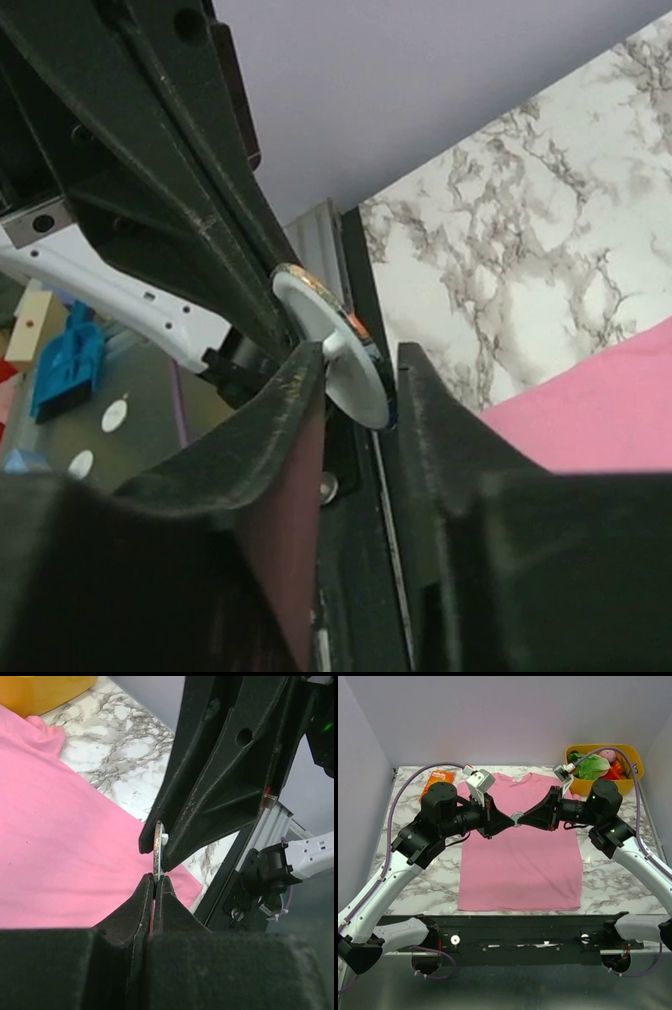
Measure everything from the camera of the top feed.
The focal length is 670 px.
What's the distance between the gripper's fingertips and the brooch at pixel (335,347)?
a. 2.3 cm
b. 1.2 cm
b. 1.2 cm

